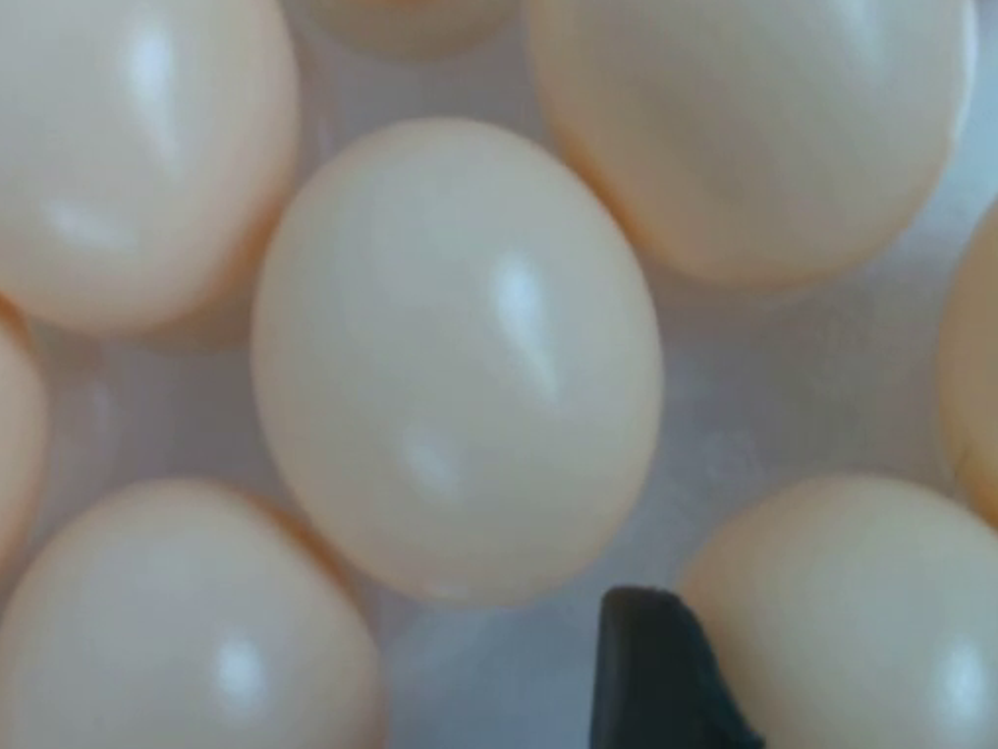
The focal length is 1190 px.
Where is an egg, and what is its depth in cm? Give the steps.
Pixel: (761, 103)
Opposite edges: (549, 116), (963, 116)
Apparent size = 963 - 549 = 414 px
Physical size ≈ 4.0 cm
Depth = focal length × physical size / apparent size = 1190 × 4.0 / 414 = 11.5 cm
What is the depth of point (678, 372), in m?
0.148
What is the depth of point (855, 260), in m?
0.121
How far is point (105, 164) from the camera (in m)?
0.118
